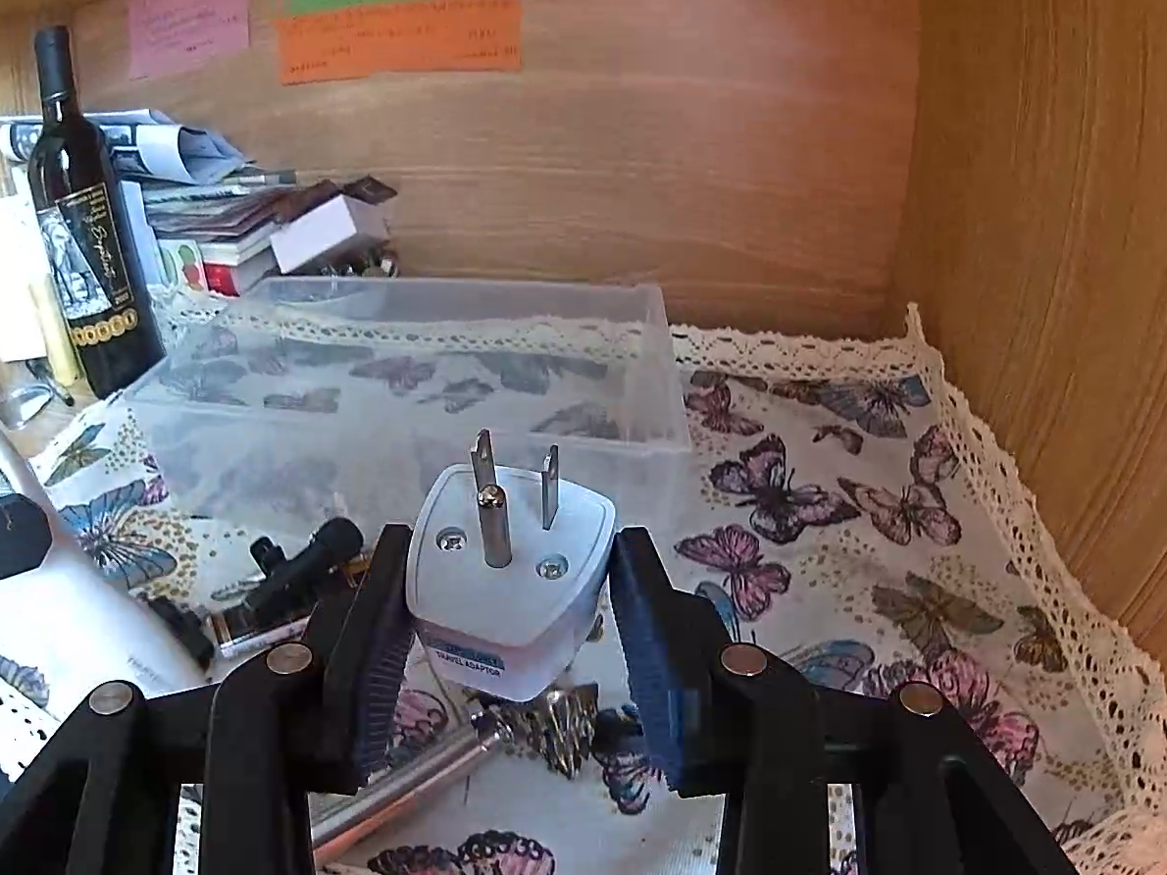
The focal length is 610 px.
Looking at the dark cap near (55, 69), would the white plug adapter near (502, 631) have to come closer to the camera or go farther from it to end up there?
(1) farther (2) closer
1
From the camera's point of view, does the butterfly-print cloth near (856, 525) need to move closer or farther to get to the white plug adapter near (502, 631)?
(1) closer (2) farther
1
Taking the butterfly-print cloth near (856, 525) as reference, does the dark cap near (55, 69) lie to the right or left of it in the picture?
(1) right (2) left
2
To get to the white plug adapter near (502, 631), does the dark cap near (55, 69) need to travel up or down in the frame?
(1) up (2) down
2
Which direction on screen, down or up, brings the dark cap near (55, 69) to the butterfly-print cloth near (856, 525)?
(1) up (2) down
2
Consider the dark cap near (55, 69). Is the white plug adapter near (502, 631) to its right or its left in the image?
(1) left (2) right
2
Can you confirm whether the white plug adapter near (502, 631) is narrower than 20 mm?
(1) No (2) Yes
1
